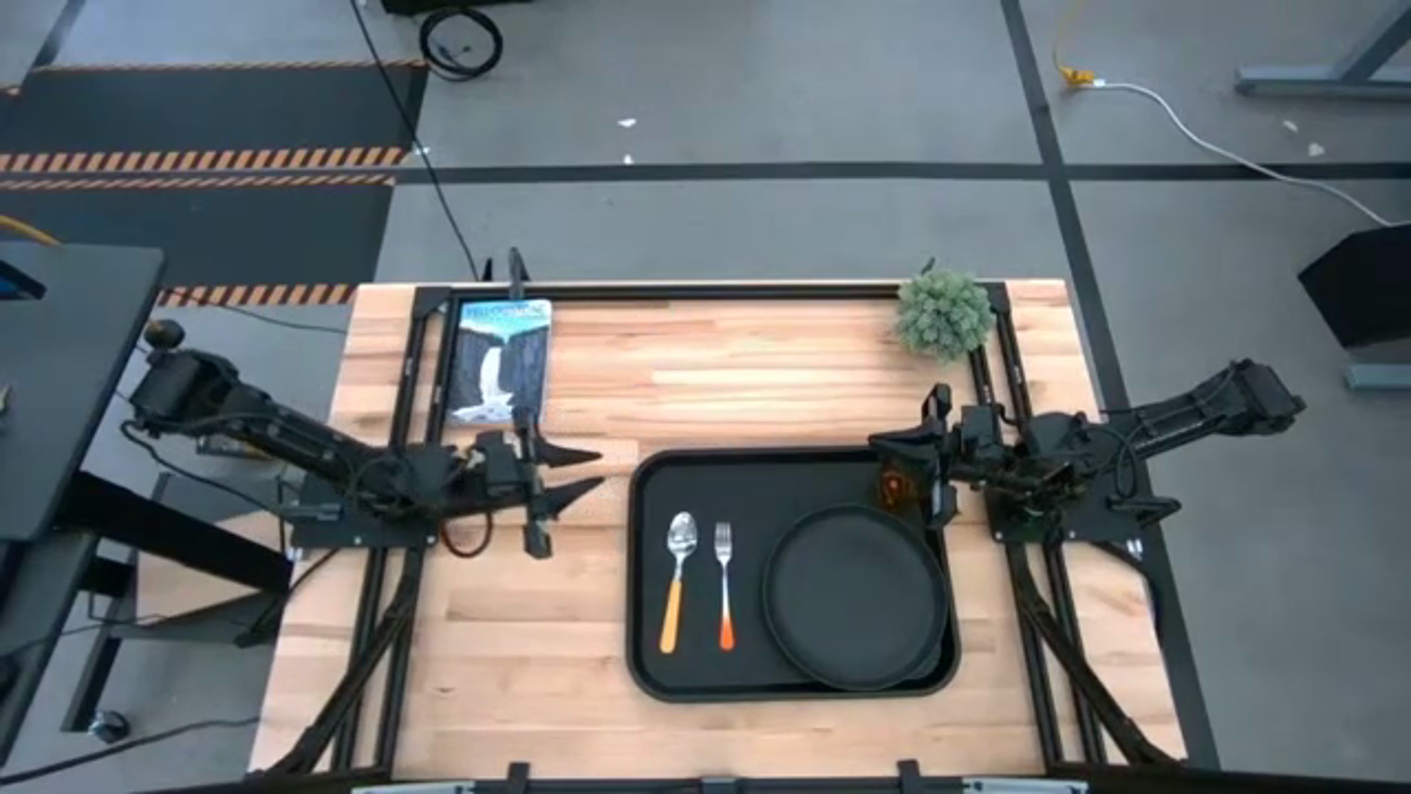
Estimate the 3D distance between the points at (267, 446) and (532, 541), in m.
0.328
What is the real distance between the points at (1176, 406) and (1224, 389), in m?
0.053
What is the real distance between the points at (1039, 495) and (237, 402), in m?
0.948
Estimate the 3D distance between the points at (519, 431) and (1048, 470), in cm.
60.9
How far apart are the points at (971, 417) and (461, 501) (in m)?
0.588
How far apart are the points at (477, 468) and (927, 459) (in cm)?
52.4
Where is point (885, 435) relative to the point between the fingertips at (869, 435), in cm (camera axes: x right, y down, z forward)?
1.8, 0.0, -0.1
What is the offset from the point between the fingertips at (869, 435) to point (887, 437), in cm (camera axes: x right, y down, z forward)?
2.2, 0.3, 0.4
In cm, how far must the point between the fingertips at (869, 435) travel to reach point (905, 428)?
4.3
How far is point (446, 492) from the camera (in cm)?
77.4
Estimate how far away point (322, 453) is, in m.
0.773
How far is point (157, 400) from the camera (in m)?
0.716
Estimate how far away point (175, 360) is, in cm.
73.2
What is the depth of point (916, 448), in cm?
83.1
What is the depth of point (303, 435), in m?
0.761
